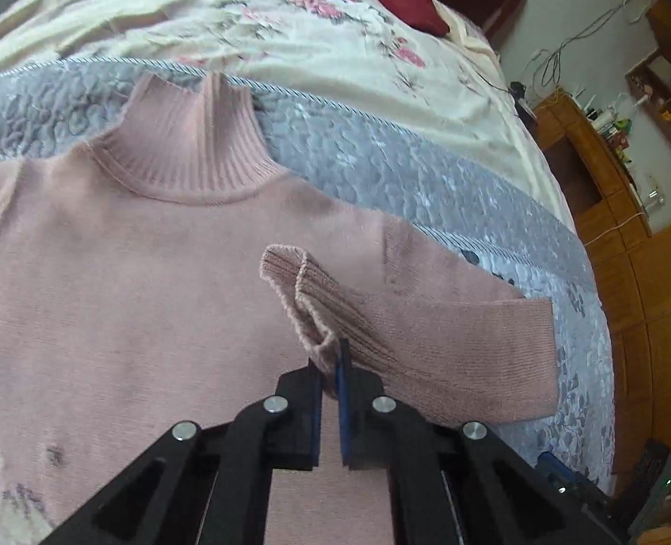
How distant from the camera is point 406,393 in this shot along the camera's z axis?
0.149 m

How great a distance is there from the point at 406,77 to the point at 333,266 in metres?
0.450

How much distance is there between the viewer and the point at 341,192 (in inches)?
10.74

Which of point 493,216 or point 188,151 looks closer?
point 188,151

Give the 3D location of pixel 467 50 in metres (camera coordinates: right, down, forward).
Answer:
(0.517, -0.861, 0.808)

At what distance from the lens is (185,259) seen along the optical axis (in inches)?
7.15

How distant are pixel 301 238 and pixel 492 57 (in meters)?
1.223

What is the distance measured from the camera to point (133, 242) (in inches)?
6.63

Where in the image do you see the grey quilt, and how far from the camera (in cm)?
(422,174), 32.1 cm

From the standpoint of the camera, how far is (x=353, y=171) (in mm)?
287

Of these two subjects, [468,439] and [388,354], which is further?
[388,354]

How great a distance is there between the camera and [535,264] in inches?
13.89

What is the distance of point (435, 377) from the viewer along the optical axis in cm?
15.9

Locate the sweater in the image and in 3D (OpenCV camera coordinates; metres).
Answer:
(112, 298), at (-0.144, 0.016, 0.149)

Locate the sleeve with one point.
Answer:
(461, 346)

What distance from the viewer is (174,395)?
0.144 meters

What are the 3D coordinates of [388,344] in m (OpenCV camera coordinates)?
(0.029, 0.039, 0.154)

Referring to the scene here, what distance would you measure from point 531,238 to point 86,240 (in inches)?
21.01

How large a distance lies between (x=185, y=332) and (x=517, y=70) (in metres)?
2.228

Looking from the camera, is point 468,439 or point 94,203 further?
point 94,203
